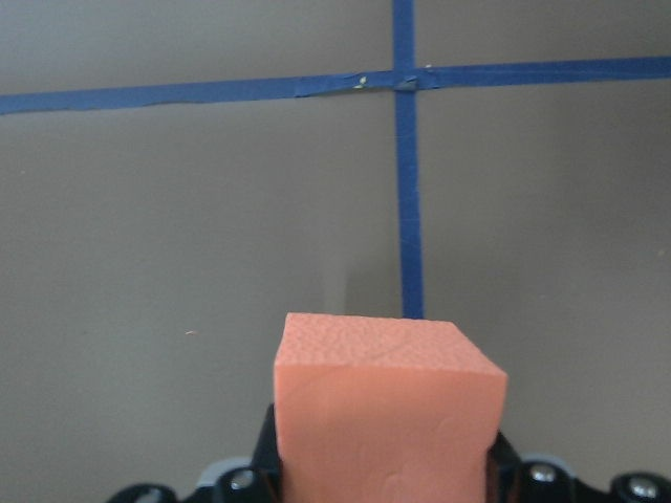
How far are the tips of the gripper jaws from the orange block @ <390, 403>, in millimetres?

44 mm

